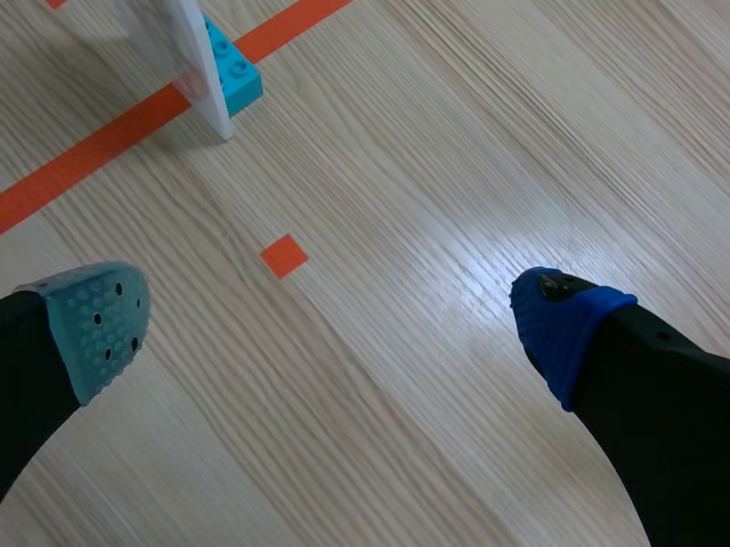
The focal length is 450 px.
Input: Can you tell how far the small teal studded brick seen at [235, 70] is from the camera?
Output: Approx. 0.246 m.
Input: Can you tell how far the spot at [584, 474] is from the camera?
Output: Approx. 0.249 m.
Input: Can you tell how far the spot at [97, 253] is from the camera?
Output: Approx. 0.240 m.
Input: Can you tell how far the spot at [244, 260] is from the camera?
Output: Approx. 0.249 m.
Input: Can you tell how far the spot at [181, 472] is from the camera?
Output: Approx. 0.225 m.
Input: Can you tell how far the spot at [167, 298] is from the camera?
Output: Approx. 0.241 m.
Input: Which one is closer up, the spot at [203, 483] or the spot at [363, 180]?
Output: The spot at [203, 483].
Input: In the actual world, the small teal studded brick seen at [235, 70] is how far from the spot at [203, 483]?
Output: Approx. 0.221 m.
